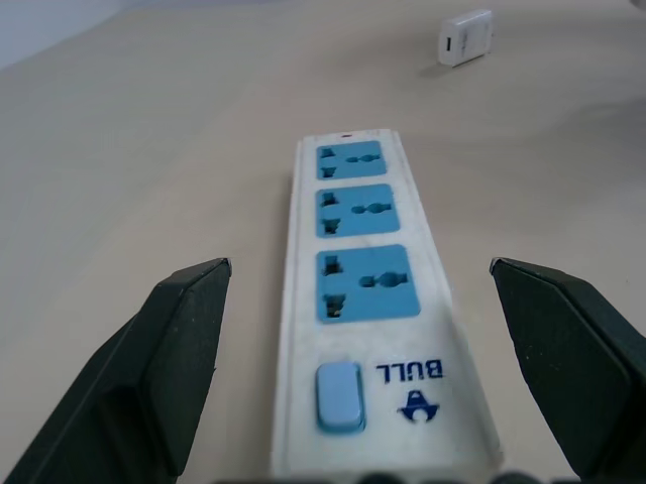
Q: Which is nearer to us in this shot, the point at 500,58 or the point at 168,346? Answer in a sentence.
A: The point at 168,346 is closer to the camera.
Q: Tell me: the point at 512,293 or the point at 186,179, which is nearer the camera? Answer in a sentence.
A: The point at 512,293 is the nearer one.
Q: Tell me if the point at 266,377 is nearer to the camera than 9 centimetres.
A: no
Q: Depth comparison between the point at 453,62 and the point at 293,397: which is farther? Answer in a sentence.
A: The point at 453,62, it's more distant.
